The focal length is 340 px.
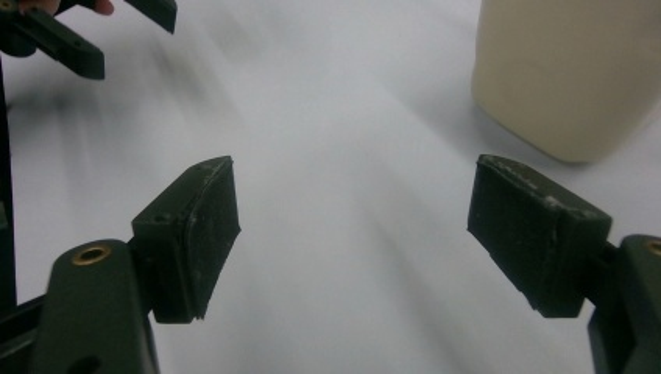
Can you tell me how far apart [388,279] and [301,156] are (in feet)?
0.312

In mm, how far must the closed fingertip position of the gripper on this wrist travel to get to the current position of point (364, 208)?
76

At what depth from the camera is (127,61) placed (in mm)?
327

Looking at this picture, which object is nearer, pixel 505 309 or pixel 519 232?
pixel 519 232

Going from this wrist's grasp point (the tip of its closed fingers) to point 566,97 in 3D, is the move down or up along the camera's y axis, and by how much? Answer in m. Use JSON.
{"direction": "up", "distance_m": 0.044}

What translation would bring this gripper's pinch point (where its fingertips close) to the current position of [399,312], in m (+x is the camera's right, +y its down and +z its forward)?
(0.023, 0.051, 0.043)

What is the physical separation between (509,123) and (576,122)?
0.038 meters

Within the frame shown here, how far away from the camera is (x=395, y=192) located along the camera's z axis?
188mm

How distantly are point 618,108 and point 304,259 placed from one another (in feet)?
0.503

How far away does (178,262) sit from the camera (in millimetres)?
70

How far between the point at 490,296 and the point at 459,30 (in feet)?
0.616

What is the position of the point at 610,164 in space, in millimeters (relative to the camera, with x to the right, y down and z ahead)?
(140, -11, 168)

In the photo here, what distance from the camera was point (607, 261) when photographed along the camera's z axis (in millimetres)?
70

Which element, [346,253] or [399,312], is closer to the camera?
[399,312]

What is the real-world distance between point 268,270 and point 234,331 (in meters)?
0.034

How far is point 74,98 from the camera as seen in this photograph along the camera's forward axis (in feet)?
1.033

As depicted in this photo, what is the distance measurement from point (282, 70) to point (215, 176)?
19.7 cm

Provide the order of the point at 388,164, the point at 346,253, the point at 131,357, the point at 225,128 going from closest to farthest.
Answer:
the point at 131,357
the point at 346,253
the point at 388,164
the point at 225,128

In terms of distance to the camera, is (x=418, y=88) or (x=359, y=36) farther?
(x=359, y=36)

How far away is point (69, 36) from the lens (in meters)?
0.184

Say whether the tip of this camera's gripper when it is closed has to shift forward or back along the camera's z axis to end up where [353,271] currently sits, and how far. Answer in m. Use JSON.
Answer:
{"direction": "forward", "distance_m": 0.058}

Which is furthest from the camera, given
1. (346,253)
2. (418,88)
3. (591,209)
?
(418,88)

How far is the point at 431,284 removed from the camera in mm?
159

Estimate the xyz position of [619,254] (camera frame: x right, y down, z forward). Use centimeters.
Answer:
(5.7, 1.4, 6.7)

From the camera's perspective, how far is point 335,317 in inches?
6.34

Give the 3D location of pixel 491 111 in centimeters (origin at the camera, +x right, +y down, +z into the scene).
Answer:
(9.1, -4.2, 18.9)

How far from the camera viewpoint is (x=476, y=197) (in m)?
0.098
